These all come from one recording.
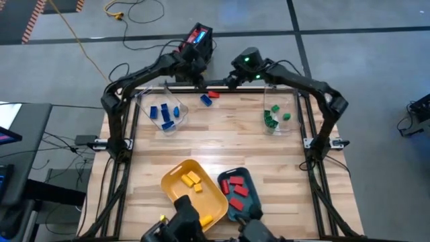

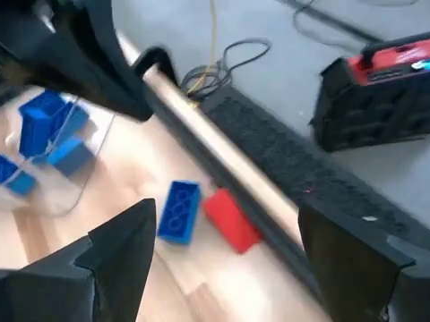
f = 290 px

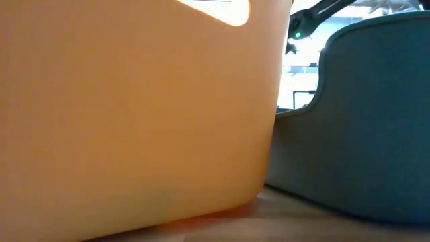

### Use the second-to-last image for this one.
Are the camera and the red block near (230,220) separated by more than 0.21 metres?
Yes

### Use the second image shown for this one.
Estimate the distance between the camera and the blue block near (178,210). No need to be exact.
0.3 metres

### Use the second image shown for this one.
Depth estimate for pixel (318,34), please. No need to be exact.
1.7 metres

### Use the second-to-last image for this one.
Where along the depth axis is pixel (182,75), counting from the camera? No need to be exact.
1.7 metres

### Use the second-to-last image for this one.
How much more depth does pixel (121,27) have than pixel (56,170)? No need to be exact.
1.6 metres

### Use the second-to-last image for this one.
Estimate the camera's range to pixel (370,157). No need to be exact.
1.3 metres

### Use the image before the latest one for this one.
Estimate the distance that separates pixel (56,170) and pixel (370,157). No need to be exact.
1.2 metres

